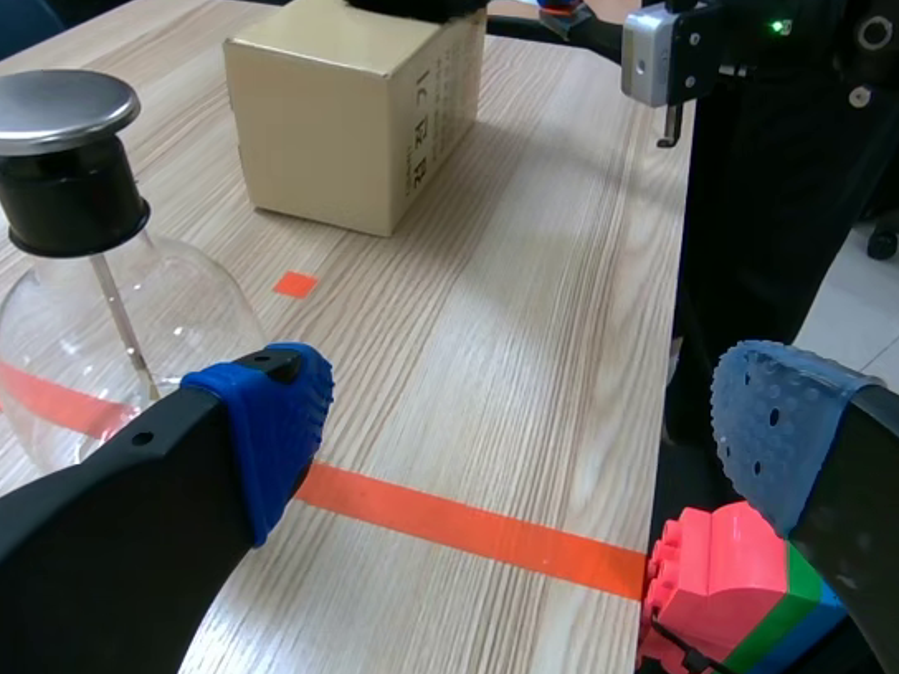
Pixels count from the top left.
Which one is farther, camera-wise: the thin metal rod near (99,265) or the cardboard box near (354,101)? cardboard box
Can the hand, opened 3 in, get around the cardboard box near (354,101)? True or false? False.
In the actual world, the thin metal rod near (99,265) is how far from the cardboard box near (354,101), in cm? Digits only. 18.4
